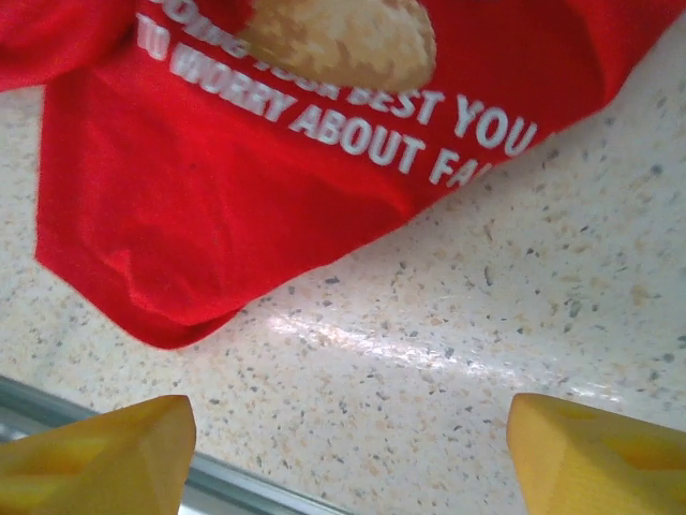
Operator: the depth at the speckled table at (x=515, y=323)? Tell me briefly.
Robot: Around 13.3 centimeters.
Operator: Estimate the distance from the camera to the red t-shirt at (x=215, y=205). Tell me briefly.
Robot: Roughly 15.3 centimeters.
Operator: Tell me the distance from the viewpoint to the surface at (x=114, y=267). Tell me briefly.
Robot: About 18.9 centimeters from the camera.
Operator: does the surface at (x=570, y=471) exceed 3.3 centimeters in distance from the camera
Robot: Yes.
